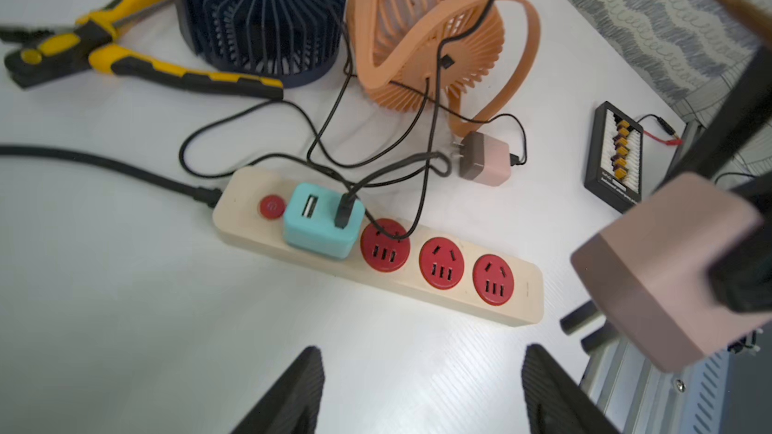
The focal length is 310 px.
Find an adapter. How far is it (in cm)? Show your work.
Location: (313, 232)
Endpoints: (286, 209), (359, 232)
Apparent size = √((359 − 286)² + (232 − 209)²) = 77 px
Actual size ≈ 4.0 cm
Distance = focal length × actual size / apparent size = 310 × 4.0 / 77 = 16.1 cm
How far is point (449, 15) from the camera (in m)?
0.210
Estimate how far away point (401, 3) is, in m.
0.237
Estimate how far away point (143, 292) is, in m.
0.190
